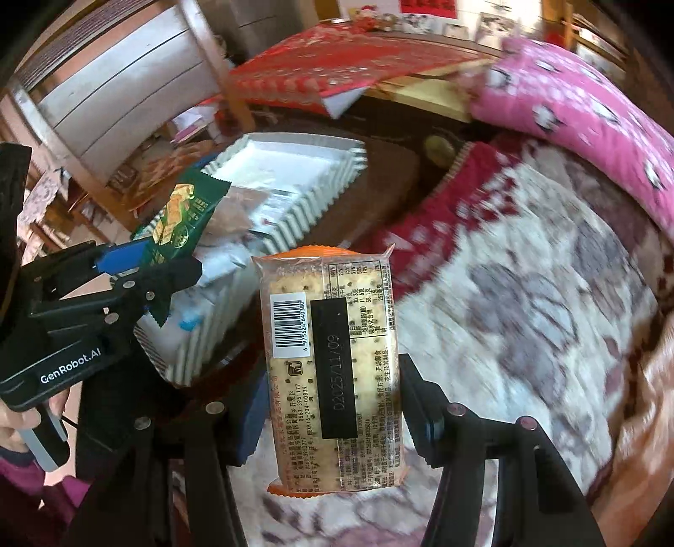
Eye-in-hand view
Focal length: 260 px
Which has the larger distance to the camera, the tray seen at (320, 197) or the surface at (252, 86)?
the surface at (252, 86)
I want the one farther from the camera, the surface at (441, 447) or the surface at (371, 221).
the surface at (371, 221)
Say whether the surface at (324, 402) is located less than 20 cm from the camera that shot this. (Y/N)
Y
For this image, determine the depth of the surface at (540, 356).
15.5 cm
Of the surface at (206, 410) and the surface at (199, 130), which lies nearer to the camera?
the surface at (206, 410)
